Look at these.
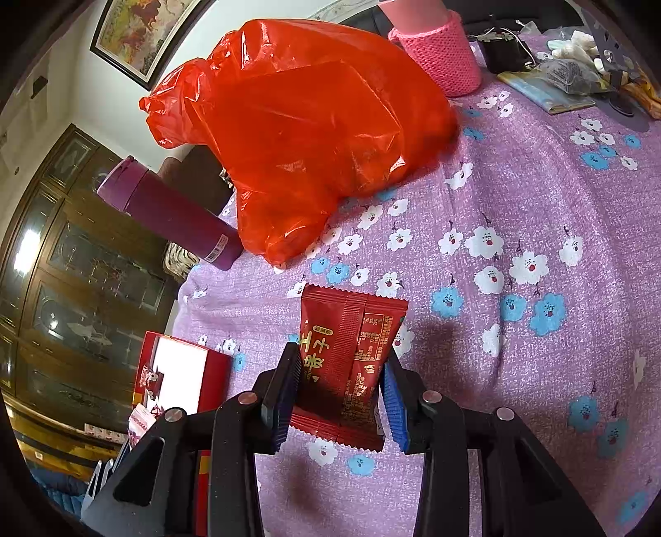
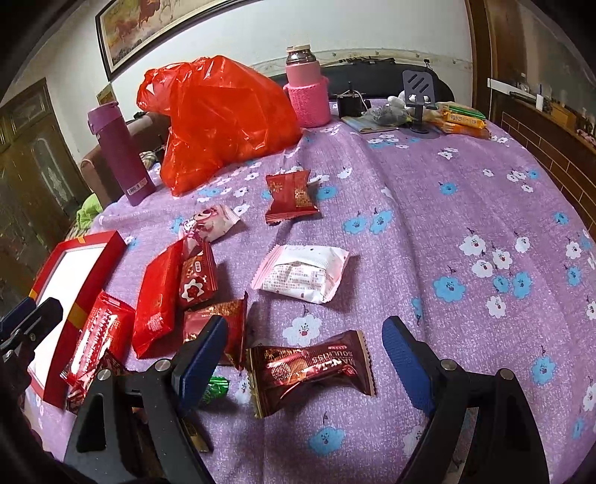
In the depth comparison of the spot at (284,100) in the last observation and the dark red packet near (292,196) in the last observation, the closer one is the dark red packet near (292,196) in the last observation.
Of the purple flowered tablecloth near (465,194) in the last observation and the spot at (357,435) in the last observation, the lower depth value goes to the spot at (357,435) in the last observation.
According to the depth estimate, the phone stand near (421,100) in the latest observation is 304 millimeters from the camera.
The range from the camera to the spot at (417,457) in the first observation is 121 millimeters.
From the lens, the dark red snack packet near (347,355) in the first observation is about 107 millimeters away.
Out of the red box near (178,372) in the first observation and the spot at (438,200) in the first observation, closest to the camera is the spot at (438,200) in the first observation.
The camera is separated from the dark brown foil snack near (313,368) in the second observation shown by 109 millimeters.
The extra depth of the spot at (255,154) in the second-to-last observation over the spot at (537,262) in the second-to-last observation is 60 millimeters.
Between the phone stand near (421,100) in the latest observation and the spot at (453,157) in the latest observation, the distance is 145 millimeters.
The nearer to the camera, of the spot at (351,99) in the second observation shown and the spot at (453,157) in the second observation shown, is the spot at (453,157) in the second observation shown.
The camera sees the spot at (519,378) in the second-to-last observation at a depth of 107 millimeters.
